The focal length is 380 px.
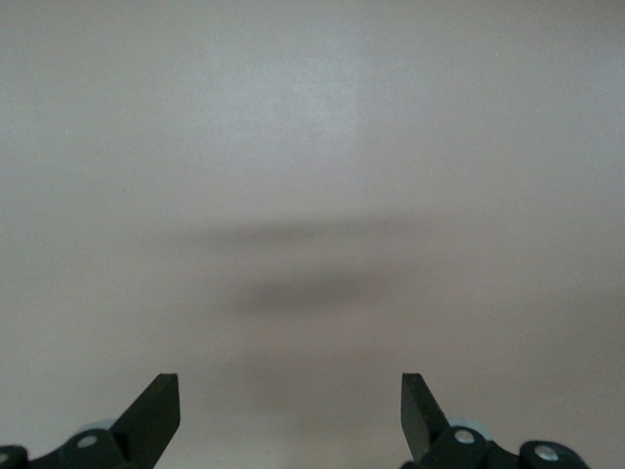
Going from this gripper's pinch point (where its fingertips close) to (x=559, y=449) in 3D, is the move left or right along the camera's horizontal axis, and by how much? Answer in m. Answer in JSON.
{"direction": "right", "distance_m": 0.072}

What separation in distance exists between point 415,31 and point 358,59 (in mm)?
80

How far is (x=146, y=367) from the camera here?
0.567m

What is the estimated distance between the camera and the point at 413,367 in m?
0.581

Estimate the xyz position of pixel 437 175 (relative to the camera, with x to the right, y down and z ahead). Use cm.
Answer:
(16.9, -8.8, 52.4)

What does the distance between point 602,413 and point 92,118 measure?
88.7 cm

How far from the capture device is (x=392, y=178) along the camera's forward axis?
52.3 centimetres

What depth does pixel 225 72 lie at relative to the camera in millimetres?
489

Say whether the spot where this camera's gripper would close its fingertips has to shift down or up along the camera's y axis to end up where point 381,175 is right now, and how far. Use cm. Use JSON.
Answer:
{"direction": "up", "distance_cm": 15.0}

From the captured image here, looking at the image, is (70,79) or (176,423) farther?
(70,79)

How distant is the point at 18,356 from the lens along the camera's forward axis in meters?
0.556

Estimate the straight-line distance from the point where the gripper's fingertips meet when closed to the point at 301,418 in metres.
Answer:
0.482

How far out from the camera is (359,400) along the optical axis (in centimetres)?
58.9

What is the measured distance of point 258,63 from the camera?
0.488 m

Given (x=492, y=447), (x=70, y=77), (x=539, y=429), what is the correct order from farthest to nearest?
(x=539, y=429) > (x=70, y=77) > (x=492, y=447)

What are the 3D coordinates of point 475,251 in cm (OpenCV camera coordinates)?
(23.2, 1.9, 54.8)

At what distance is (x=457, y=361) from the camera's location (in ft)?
1.908

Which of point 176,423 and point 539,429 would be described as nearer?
point 176,423

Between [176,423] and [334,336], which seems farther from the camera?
[334,336]

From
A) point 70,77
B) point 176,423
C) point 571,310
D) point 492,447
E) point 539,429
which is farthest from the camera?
point 539,429

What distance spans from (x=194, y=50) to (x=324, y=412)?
0.553 meters

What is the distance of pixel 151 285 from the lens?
54.2 cm

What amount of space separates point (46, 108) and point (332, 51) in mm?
381

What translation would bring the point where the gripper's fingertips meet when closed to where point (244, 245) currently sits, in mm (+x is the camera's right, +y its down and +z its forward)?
(-90, -52, 371)

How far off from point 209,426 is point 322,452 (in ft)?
0.610

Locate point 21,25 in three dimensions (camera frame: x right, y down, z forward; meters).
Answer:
(-0.366, -0.265, 0.470)

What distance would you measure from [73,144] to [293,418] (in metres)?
0.509
